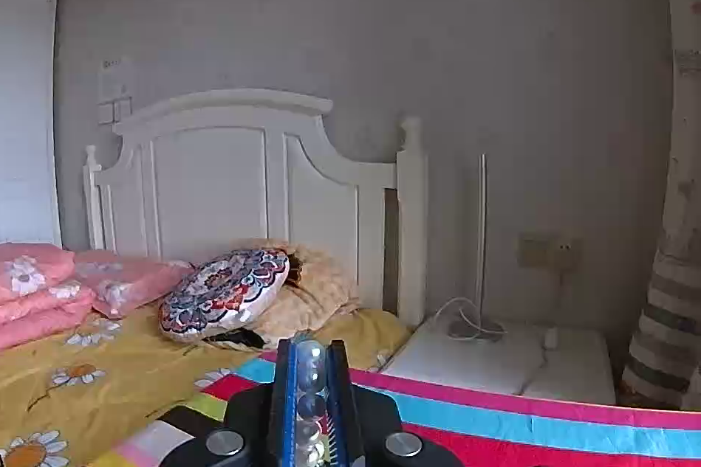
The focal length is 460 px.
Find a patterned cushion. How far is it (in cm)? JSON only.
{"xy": [232, 288], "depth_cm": 111.0}
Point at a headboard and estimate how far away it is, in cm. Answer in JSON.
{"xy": [211, 168], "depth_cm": 157.7}
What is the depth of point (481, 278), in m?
1.160
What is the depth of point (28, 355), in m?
1.077
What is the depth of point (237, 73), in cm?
148.0
